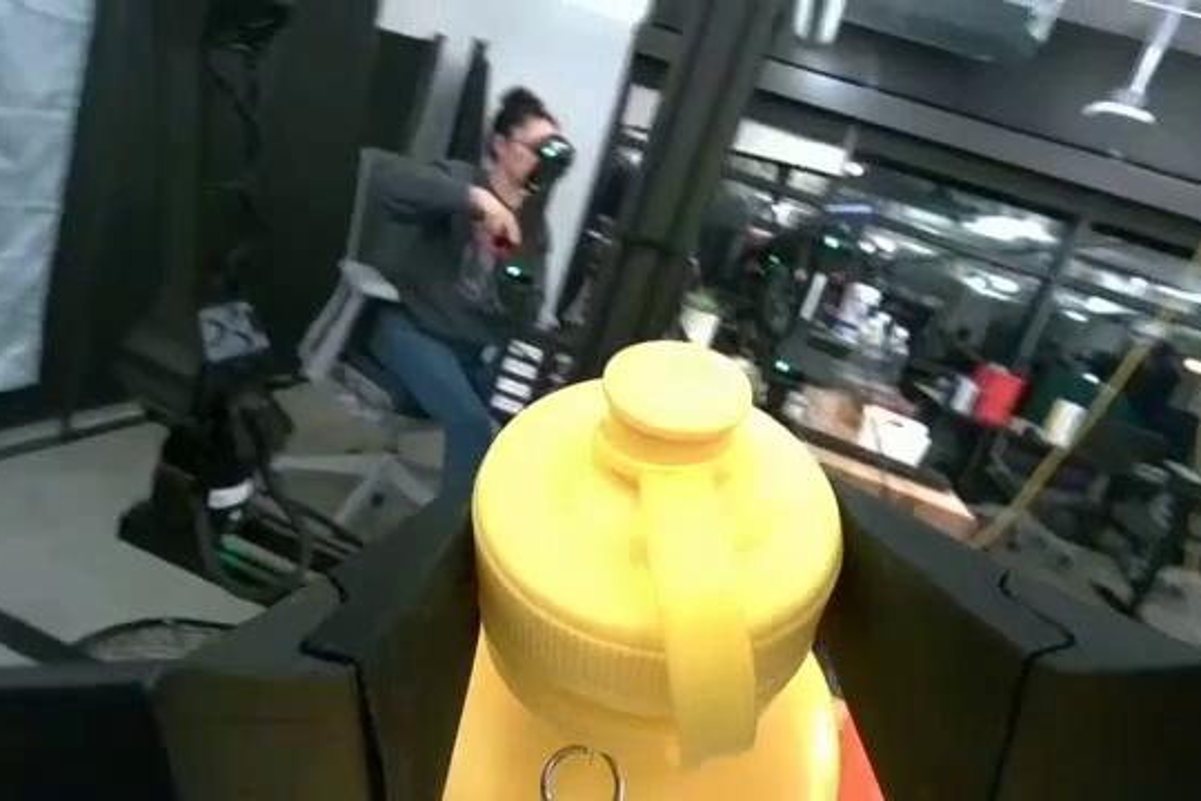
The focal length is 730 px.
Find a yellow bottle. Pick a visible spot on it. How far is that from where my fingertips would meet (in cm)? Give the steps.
Where the fingertips would meet: pixel (662, 519), depth ≈ 10.9 cm
Yellow bottle: pixel (654, 515), depth ≈ 8.1 cm
Ahead = object depth - fingertip depth = 8.1 - 10.9 = -2.8 cm
Right of the fingertips ≈ -0.4 cm
Down from the fingertips ≈ -0.5 cm
Total distance = √(ahead² + right² + down²) = √((-2.8)² + (-0.4)² + (-0.5)²) = 2.9 cm
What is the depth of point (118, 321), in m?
2.325
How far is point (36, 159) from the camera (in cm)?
189.1
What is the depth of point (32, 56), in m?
1.792
